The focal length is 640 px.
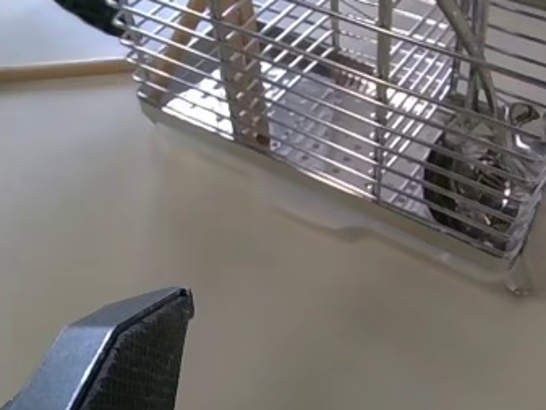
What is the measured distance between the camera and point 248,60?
0.988 feet

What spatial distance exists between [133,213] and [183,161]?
0.132ft

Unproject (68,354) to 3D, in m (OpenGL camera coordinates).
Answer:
(-0.024, -0.017, -0.074)

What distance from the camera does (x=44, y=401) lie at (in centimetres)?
6.6

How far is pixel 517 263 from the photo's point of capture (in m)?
0.270

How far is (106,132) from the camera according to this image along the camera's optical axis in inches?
14.07

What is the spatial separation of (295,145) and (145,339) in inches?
9.28

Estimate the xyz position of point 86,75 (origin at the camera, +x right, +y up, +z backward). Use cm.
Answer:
(-10.9, 7.5, -39.3)

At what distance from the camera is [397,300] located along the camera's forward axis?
263 mm

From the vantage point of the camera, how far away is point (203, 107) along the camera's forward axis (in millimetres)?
346

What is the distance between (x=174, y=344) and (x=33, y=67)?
336 millimetres

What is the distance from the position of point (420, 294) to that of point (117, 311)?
196 millimetres

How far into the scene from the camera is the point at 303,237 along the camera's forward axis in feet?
0.963

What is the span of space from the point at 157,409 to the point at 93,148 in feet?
0.922

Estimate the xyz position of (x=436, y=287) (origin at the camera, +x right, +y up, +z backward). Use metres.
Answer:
(0.069, -0.035, -0.265)

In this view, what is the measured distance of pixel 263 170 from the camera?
0.325 metres

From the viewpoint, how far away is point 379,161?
258mm

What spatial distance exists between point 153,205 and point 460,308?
15.5 cm
